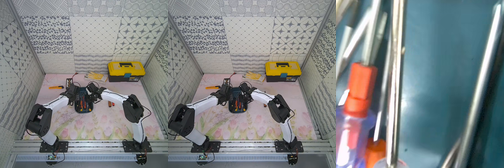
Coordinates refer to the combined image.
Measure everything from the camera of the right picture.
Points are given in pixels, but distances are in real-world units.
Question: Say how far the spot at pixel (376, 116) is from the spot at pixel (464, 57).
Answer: I get 52 millimeters.

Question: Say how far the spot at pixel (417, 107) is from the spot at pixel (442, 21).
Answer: I get 45 millimeters.

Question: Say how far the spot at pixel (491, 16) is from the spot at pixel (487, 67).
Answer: I get 21 millimeters.

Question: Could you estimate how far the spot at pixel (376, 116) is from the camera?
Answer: Approximately 112 millimeters.

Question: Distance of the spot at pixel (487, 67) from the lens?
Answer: Approximately 103 millimeters.

